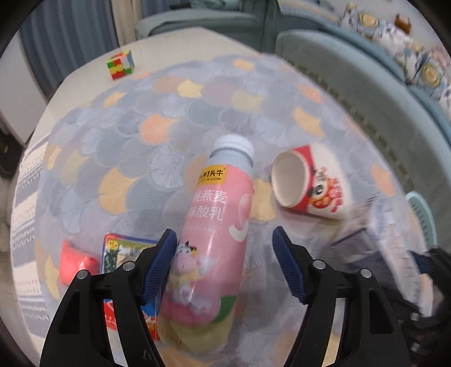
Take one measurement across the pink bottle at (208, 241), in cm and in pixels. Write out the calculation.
True size ≈ 4.3 cm
Opposite edges: (180, 235), (245, 250)
Apparent size = √((245 − 180)² + (250 − 235)²) = 67 px
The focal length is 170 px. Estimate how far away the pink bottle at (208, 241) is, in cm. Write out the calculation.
Depth = focal length × true size / apparent size = 170 × 4.3 / 67 = 10.9 cm
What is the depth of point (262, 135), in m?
0.201
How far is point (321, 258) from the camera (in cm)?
13.7
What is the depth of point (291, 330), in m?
0.106
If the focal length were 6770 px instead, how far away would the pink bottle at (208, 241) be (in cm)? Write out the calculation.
Depth = focal length × true size / apparent size = 6770 × 4.3 / 67 = 434.5 cm
